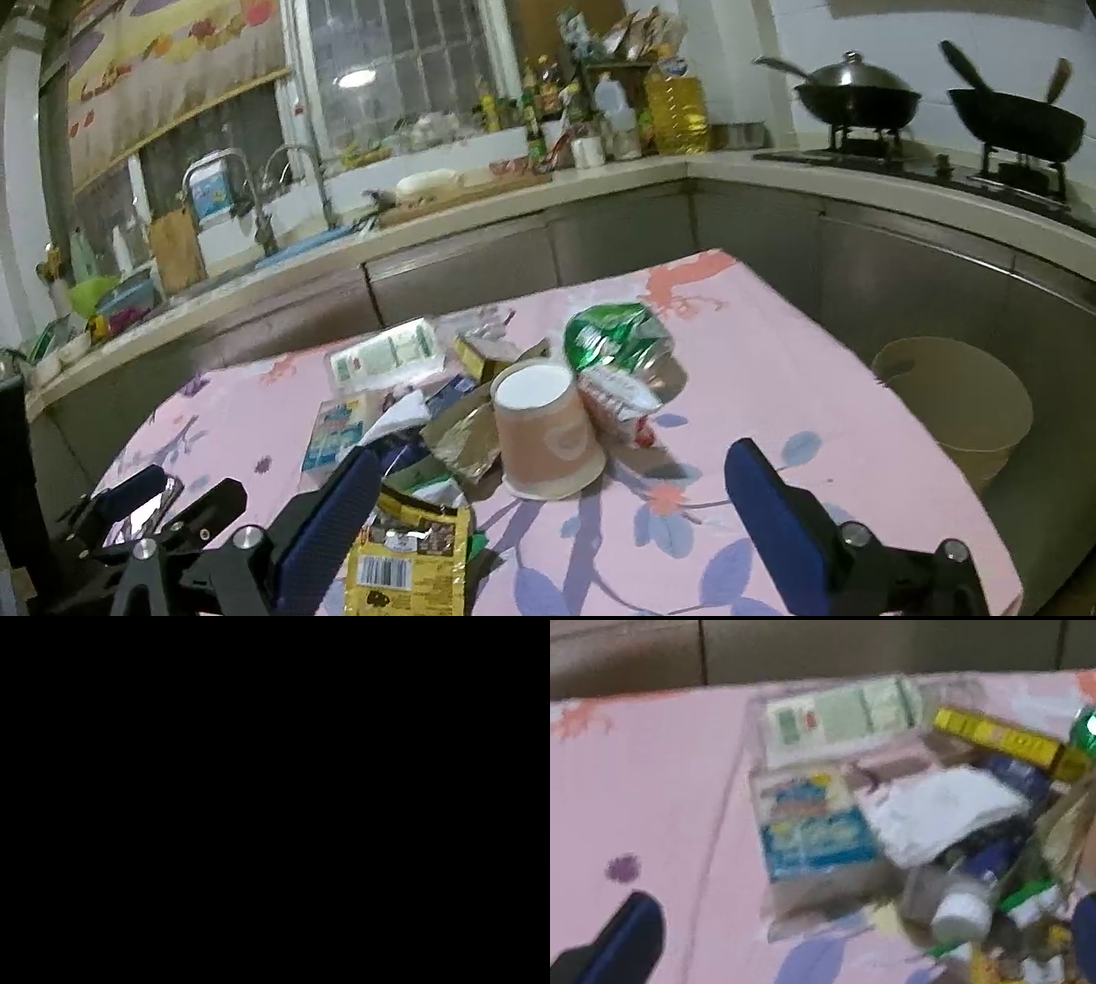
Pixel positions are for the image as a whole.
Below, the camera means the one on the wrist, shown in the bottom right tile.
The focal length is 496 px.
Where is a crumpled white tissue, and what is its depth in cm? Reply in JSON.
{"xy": [942, 814], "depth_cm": 24.7}
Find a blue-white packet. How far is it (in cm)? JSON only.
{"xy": [814, 834], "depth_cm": 27.3}
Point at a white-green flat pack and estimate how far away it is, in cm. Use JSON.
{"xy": [837, 717], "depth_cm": 35.0}
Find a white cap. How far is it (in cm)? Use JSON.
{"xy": [966, 902], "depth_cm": 22.7}
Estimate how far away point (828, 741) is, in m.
0.344
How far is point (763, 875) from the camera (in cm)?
29.1
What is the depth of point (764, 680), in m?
0.740
